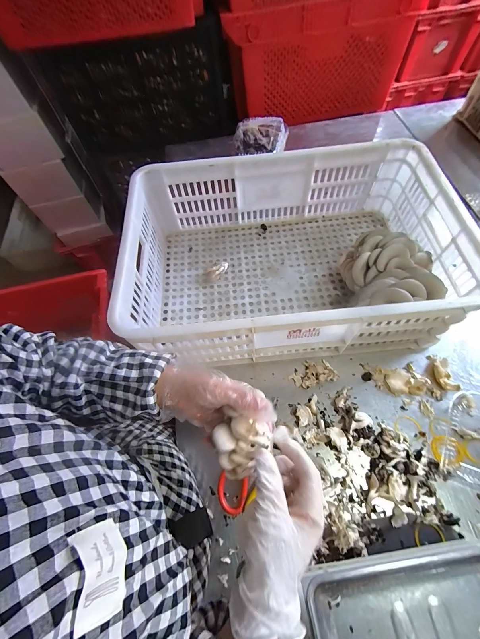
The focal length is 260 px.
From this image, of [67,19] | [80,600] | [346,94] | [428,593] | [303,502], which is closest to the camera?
[80,600]

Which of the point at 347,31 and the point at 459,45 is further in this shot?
the point at 459,45

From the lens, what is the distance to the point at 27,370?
0.933 feet

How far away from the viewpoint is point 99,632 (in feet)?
0.459

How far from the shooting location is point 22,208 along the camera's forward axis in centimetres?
181.1

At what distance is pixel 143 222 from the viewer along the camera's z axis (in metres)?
0.554

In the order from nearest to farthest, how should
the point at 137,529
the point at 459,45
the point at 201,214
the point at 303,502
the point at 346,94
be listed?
the point at 137,529 → the point at 303,502 → the point at 201,214 → the point at 346,94 → the point at 459,45

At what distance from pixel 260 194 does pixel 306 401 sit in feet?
1.575

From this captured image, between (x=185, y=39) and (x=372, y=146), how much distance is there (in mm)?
715

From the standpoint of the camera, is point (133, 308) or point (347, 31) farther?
point (347, 31)

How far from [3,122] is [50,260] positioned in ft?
3.127

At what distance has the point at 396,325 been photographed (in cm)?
43.5

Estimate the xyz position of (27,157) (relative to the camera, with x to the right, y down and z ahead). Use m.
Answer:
(-0.869, -0.661, 1.138)

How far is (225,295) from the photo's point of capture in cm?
61.0

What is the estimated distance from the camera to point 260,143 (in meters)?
0.734

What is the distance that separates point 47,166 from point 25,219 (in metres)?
0.917

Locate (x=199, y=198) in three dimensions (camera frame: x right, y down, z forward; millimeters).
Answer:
(-94, -282, 636)

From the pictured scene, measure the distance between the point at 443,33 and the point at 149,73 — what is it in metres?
1.674

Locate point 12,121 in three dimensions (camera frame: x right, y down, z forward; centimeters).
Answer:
(-85.3, -74.3, 105.3)

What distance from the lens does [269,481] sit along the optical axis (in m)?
0.243

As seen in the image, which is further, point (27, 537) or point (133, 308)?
point (133, 308)

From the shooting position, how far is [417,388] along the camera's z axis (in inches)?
18.80

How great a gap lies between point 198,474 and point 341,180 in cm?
69.5
